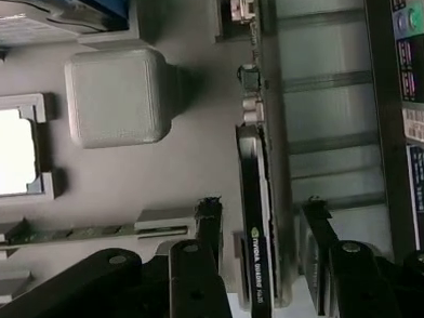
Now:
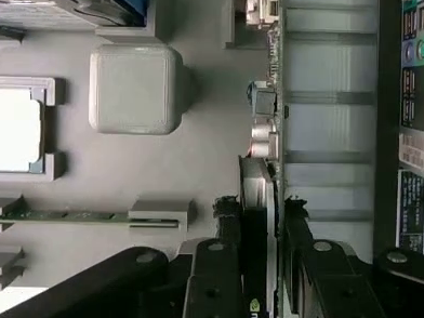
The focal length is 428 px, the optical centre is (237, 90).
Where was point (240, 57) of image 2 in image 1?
[232, 50]
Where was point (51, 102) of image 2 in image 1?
[42, 118]
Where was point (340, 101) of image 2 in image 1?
[337, 83]
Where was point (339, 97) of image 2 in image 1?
[335, 80]
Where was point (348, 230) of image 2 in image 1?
[362, 216]
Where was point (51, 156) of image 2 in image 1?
[48, 174]
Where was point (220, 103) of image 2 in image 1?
[214, 100]
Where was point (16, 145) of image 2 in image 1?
[12, 167]
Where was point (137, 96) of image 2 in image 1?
[118, 102]
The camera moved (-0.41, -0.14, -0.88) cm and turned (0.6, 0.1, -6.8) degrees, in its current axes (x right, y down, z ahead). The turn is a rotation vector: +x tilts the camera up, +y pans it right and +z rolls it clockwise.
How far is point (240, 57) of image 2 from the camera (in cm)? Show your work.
Same point in image 1: (232, 50)
Lens distortion: small
Corrected for the turn = (232, 50) rotated by (-0.6, -0.1, 6.8) degrees = (236, 54)
Shift in x = 236 - 240 = -4 px, too small to triangulate
Depth by eye ≈ 27.4 cm
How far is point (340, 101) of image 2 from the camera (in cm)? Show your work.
Same point in image 1: (337, 83)
Lens distortion: small
Corrected for the turn = (337, 83) rotated by (-0.6, -0.1, 6.8) degrees = (336, 99)
Shift in x = 336 - 340 = -4 px, too small to triangulate
Depth by eye ≈ 27.6 cm
